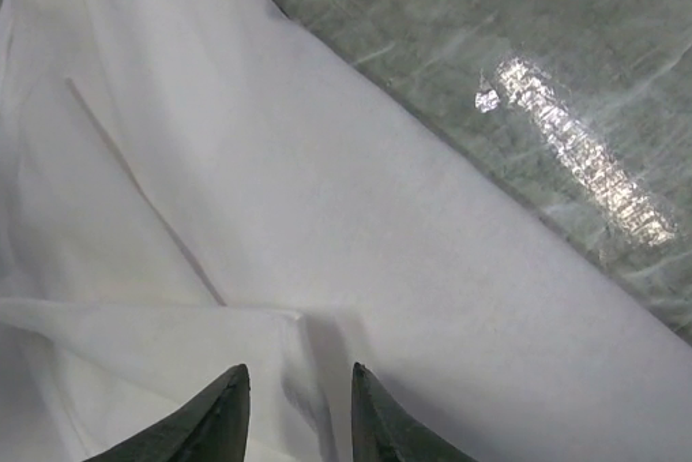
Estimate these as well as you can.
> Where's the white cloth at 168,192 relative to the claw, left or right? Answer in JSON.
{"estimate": "left"}
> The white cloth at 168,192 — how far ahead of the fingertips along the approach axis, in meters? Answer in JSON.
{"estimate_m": 0.083}
